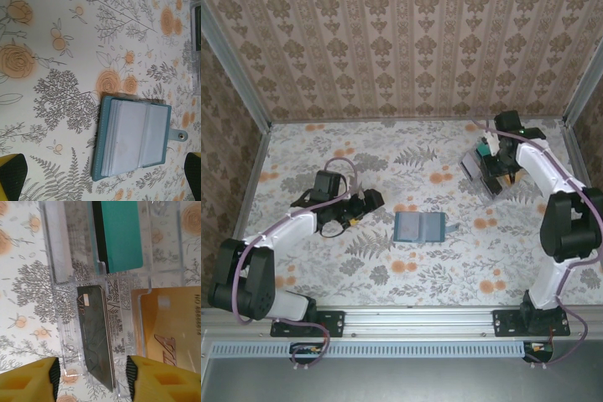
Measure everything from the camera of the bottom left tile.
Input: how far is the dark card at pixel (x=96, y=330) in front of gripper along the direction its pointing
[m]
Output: about 0.048 metres
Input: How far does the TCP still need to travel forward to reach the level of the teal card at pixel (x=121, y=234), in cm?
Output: about 6.3 centimetres
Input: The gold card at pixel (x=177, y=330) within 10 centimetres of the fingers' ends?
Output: yes
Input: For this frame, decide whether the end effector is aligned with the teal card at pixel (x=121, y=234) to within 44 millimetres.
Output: no
